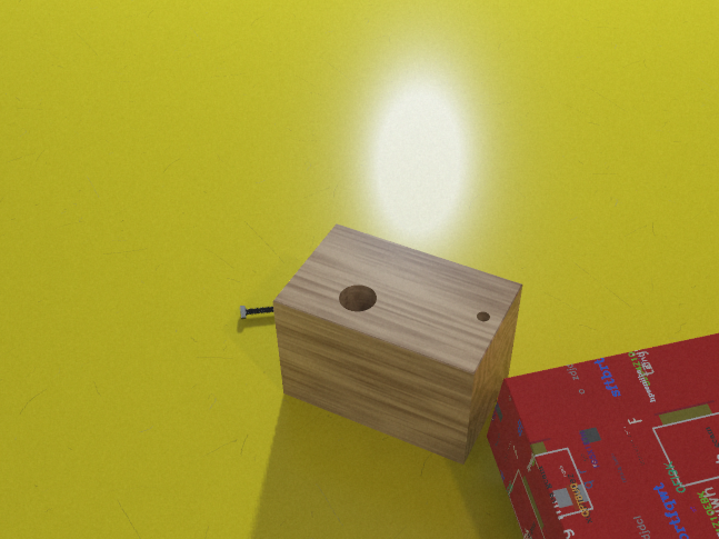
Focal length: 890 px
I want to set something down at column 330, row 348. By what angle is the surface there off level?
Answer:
~90°.
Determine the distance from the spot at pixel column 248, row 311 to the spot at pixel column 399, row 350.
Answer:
~12.1 cm.
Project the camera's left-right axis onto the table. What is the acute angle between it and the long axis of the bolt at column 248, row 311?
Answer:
~8°.
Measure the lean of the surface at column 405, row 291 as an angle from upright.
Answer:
~90°.
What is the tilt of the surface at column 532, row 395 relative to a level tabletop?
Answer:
~9°.
